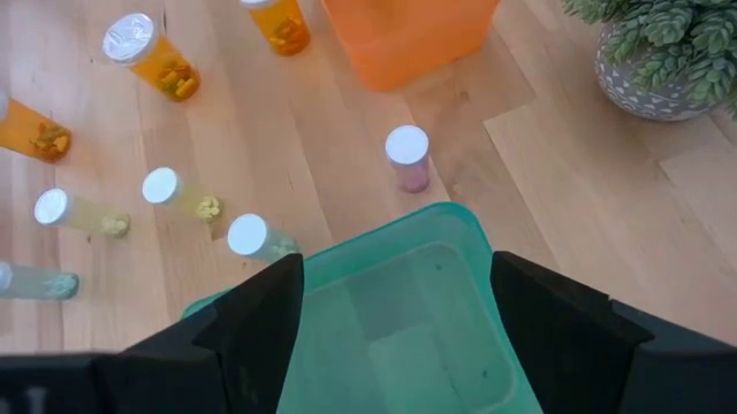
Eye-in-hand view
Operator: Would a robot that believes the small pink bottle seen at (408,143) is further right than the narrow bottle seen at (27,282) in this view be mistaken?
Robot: No.
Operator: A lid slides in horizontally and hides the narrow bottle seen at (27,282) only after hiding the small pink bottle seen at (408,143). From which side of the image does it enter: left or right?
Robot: Right.
